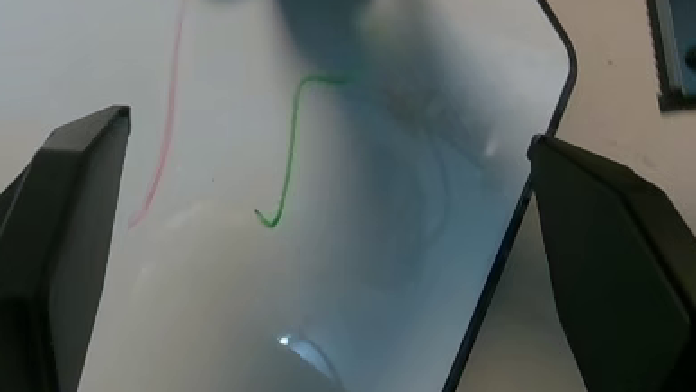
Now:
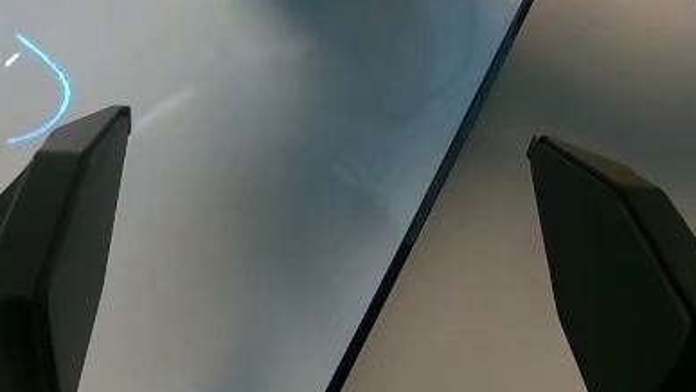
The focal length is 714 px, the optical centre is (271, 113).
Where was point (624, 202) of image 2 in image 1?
on the gripper
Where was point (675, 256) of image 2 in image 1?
on the gripper
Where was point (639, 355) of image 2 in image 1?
on the gripper
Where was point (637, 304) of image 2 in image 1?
on the gripper
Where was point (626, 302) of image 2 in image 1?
on the gripper
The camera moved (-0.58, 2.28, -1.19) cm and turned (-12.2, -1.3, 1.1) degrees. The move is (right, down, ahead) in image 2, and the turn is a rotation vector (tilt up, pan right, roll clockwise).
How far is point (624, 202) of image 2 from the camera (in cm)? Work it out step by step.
Same point in image 1: it moves with the camera, so can't triangulate
Estimated depth ~ 9.5 cm
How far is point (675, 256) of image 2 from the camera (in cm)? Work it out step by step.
Same point in image 1: it moves with the camera, so can't triangulate
Estimated depth ~ 8.6 cm
